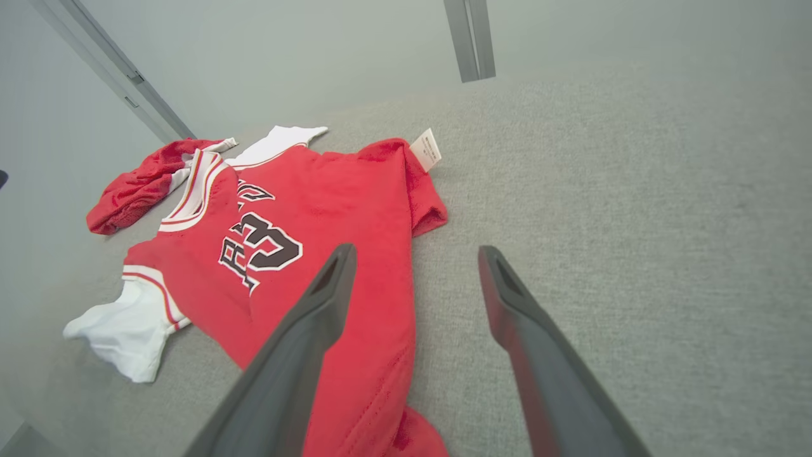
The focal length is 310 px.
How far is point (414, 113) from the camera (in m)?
0.373
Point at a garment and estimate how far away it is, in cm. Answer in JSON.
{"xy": [261, 221], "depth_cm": 29.9}
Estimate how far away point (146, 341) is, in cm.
25.9
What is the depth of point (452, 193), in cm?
25.1
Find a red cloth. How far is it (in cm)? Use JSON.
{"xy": [136, 189], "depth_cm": 46.0}
